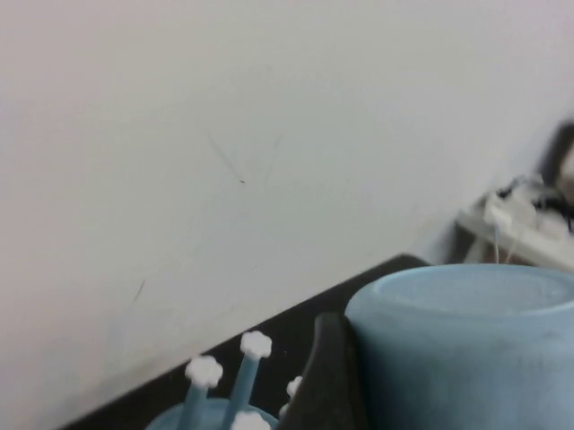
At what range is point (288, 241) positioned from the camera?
722mm

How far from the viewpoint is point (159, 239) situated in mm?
559

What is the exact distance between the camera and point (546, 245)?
43.29 inches

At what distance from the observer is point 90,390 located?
59.0 cm

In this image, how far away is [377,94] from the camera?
2.301ft

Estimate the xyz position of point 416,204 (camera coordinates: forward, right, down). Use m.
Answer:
(0.950, 0.221, -0.027)

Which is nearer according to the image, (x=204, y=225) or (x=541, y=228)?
(x=204, y=225)

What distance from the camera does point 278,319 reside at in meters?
0.841

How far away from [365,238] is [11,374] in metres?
0.544

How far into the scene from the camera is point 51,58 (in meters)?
0.398

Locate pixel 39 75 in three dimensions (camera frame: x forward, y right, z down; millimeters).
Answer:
(397, -180, -104)

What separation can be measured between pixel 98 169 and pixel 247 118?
0.165 m

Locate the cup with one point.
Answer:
(466,350)

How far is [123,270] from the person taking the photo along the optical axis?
1.786ft

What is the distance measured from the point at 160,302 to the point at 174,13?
308 mm

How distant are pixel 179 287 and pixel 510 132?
767mm

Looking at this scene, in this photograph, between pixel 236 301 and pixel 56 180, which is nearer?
pixel 56 180
